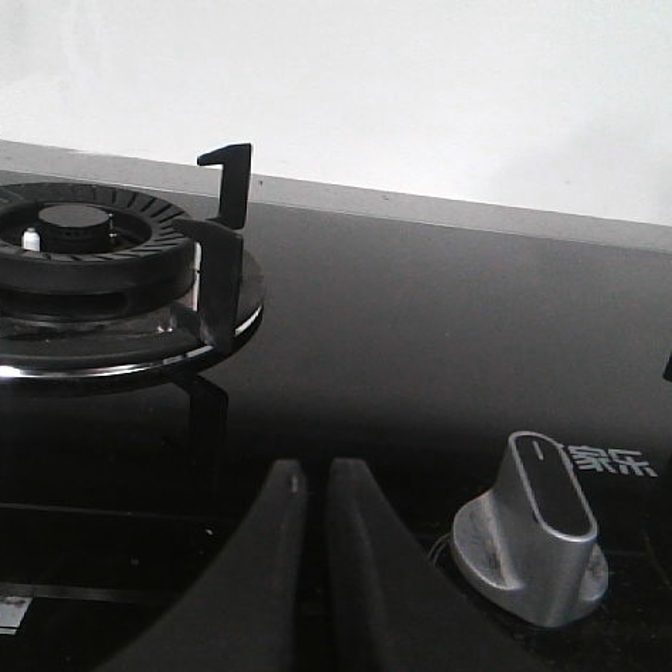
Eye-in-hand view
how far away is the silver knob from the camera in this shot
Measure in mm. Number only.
176

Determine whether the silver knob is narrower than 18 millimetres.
No.

